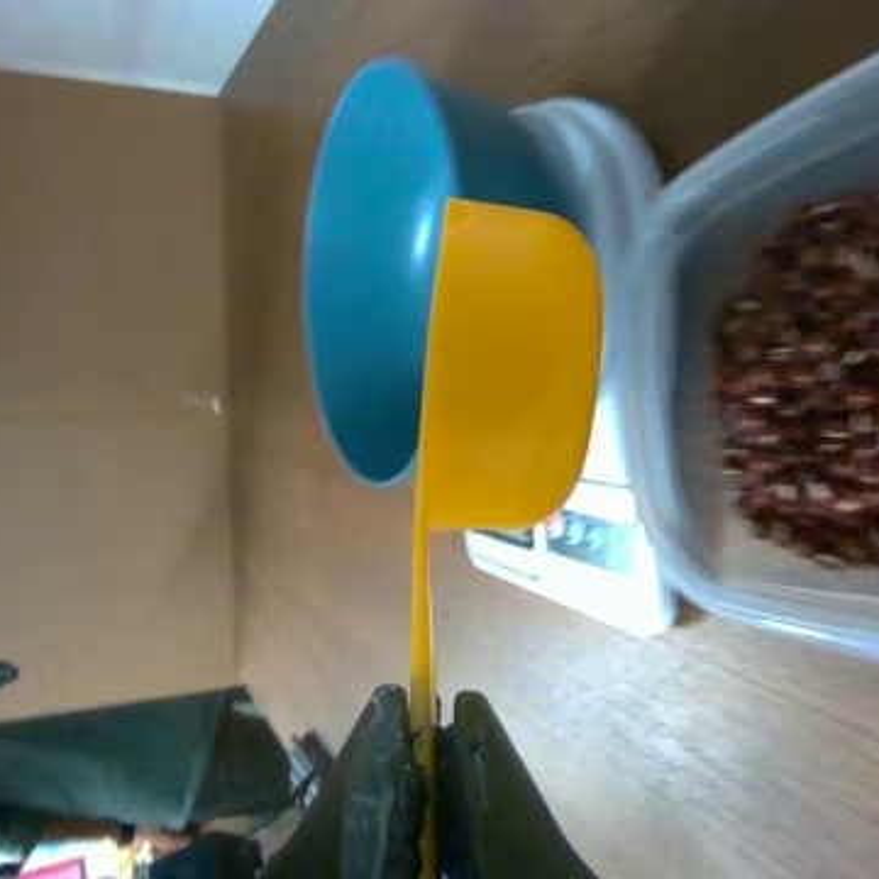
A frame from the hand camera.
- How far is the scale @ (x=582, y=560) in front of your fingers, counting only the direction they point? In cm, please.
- 21.9 centimetres
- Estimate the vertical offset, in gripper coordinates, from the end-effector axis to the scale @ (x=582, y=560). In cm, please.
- Down by 12.0 centimetres
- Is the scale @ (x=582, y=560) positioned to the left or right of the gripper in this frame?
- Right
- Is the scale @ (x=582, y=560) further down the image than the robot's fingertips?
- No
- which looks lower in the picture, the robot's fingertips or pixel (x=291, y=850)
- Pixel (x=291, y=850)
